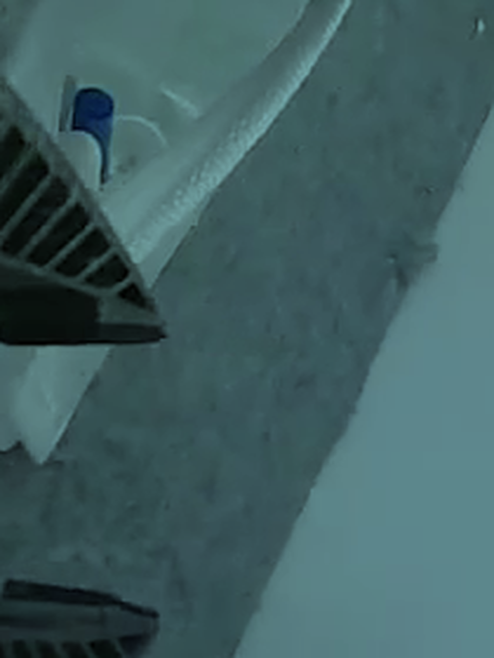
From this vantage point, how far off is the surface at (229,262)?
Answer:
43.8 cm
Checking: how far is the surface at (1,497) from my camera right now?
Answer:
35.7 cm
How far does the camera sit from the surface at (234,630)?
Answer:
45.9 cm
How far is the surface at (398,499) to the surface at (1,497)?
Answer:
21.2 cm
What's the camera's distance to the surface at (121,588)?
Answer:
40.2 cm
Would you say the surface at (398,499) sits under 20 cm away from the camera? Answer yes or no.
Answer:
no
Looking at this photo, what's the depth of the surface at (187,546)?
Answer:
43.1 cm
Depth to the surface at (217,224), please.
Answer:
43.1 cm
